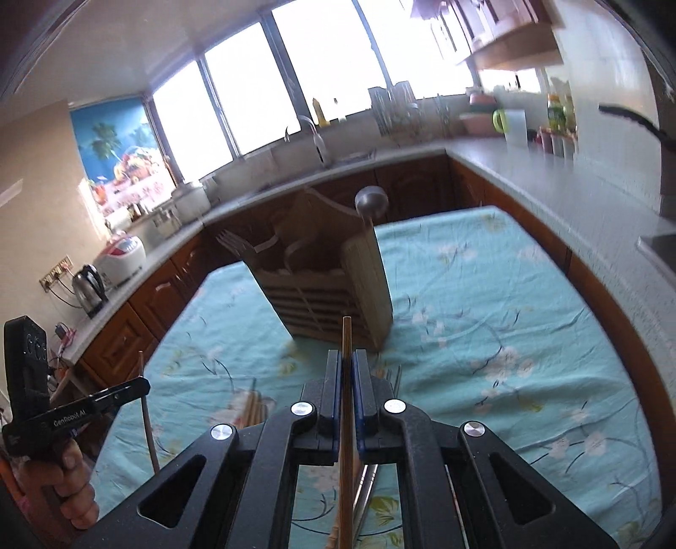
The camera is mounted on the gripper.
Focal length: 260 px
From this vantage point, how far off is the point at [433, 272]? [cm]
Around 38.7 centimetres.
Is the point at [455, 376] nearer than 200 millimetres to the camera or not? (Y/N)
N.
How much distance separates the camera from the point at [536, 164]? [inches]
Around 21.4 inches.
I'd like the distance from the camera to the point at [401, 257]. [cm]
Around 44.9 centimetres.
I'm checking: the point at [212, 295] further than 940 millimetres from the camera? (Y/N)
N.
